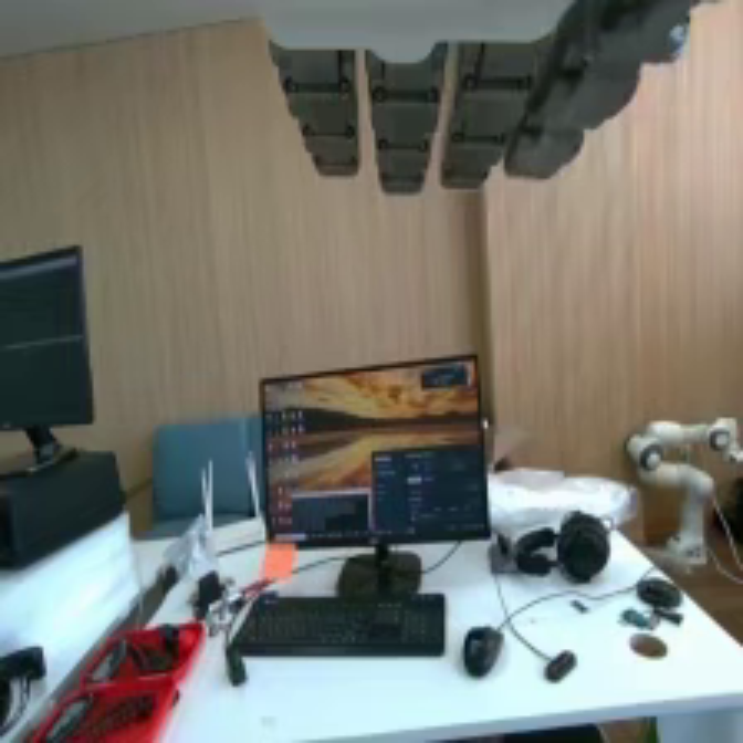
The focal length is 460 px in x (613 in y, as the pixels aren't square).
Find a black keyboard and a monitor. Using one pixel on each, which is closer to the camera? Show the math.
Black keyboard: pixel (273, 625), depth ≈ 96.4 cm
Monitor: pixel (379, 459), depth ≈ 108.0 cm
Compare the depths: 96.4 < 108.0
Answer: black keyboard
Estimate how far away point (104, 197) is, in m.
2.700
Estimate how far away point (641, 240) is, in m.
2.535
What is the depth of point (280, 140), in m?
2.677
